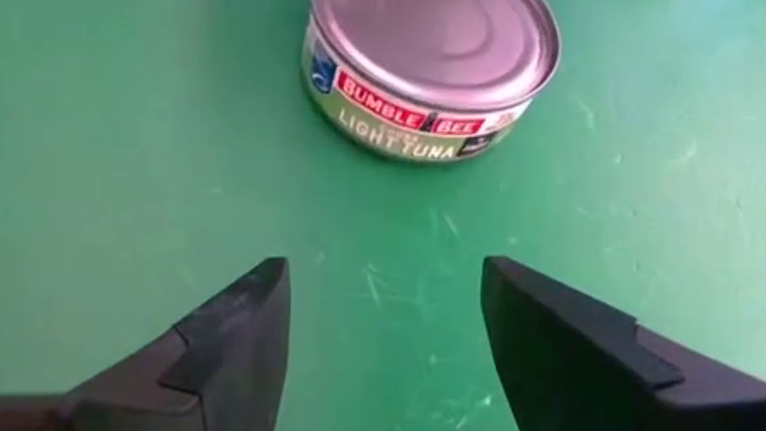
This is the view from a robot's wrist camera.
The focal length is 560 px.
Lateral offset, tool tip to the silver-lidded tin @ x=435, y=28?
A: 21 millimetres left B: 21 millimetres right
B
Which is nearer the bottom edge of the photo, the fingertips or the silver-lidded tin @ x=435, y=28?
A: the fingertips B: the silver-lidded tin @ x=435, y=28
A
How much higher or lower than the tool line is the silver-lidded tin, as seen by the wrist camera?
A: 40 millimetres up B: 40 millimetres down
A
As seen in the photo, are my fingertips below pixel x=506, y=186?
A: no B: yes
B
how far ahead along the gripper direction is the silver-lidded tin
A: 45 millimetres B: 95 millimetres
B
